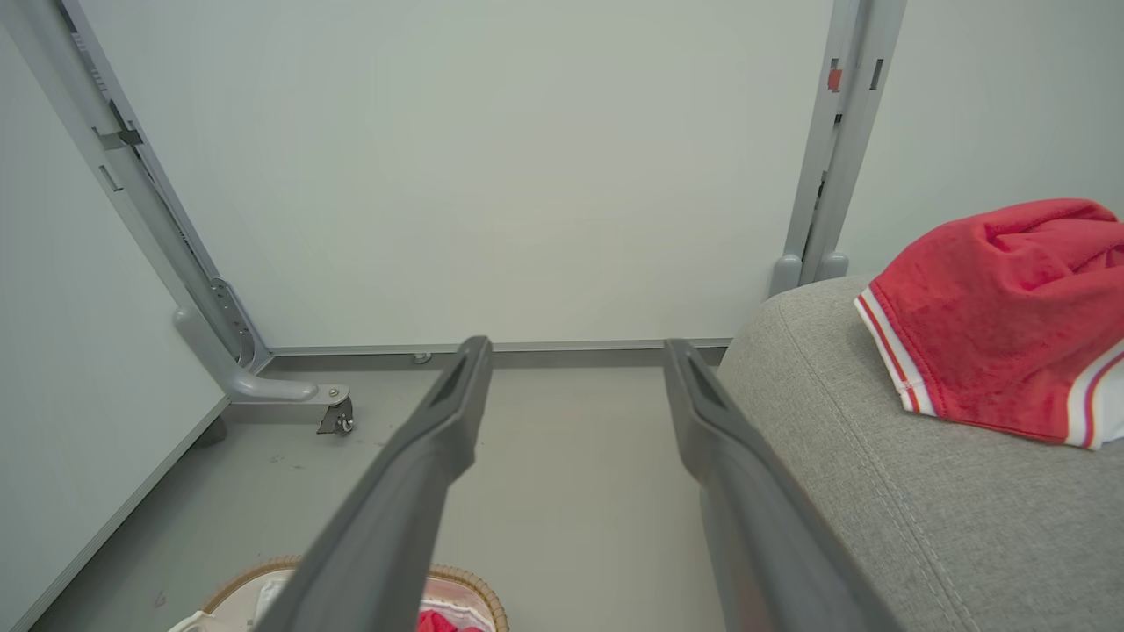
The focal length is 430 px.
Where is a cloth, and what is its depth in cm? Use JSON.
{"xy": [993, 305], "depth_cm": 21.7}
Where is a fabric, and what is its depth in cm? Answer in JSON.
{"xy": [973, 514], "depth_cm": 20.3}
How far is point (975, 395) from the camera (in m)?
0.231
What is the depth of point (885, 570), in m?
0.214
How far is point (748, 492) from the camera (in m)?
0.068
